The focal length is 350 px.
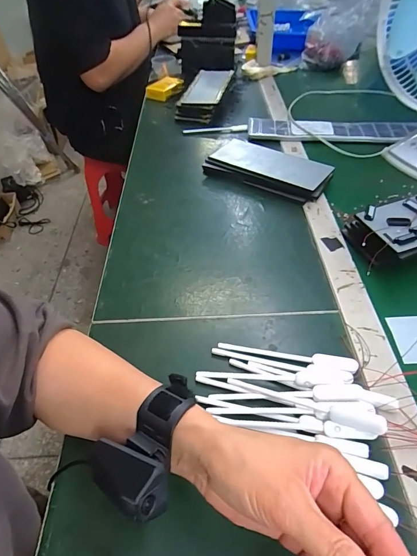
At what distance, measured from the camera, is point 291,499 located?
0.188 m

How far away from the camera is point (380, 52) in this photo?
572 mm

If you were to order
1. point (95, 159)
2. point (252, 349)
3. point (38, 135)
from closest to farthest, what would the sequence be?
1. point (252, 349)
2. point (95, 159)
3. point (38, 135)

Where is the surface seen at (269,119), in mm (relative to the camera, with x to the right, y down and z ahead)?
(125, -325, 736)

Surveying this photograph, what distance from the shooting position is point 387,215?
457mm

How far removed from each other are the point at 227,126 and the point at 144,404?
0.628 meters

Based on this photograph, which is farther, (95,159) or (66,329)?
(95,159)

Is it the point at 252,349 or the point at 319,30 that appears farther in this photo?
the point at 319,30

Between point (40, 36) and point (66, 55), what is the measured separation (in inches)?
3.79

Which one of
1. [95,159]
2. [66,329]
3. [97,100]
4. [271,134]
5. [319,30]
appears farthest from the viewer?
[95,159]

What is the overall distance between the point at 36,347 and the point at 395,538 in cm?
27.9

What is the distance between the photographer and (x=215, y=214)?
55.7 cm

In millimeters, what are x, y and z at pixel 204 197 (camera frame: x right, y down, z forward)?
(-7, -135, 596)

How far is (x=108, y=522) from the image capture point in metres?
0.274

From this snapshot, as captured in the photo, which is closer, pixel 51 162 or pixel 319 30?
pixel 319 30

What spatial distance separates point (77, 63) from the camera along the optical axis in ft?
3.496

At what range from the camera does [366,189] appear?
0.591 meters

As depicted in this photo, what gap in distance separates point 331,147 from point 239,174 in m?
0.203

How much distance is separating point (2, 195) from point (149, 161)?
137.7cm

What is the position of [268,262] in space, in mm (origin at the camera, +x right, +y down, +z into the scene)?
(81, -20, 475)

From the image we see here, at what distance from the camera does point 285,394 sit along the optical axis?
1.094 feet

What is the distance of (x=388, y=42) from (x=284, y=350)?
52.1 centimetres

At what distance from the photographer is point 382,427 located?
28.4cm
